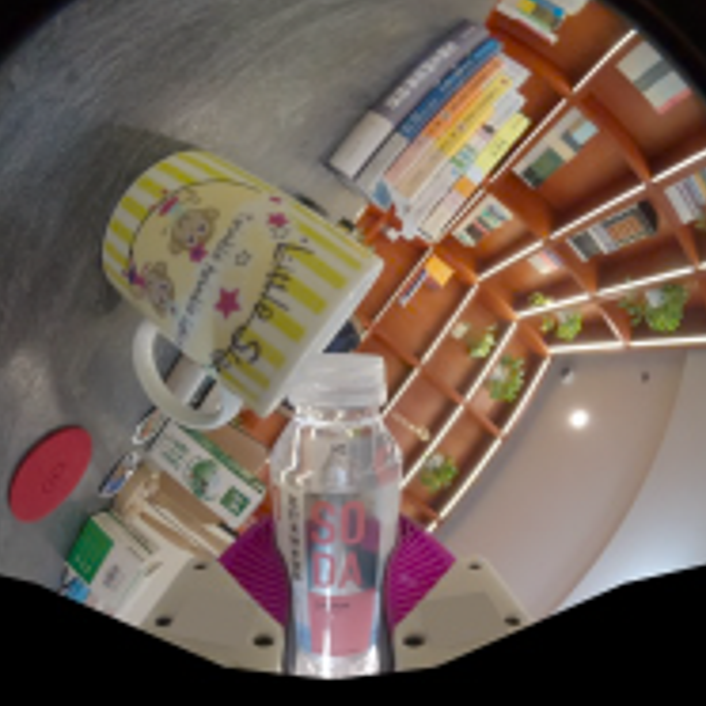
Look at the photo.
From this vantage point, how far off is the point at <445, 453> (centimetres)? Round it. 232
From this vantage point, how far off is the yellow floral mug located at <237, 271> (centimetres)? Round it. 9
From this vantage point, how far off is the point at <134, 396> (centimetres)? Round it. 21
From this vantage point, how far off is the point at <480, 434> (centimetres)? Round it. 235
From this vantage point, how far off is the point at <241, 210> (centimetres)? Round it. 9
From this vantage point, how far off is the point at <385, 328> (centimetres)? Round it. 236
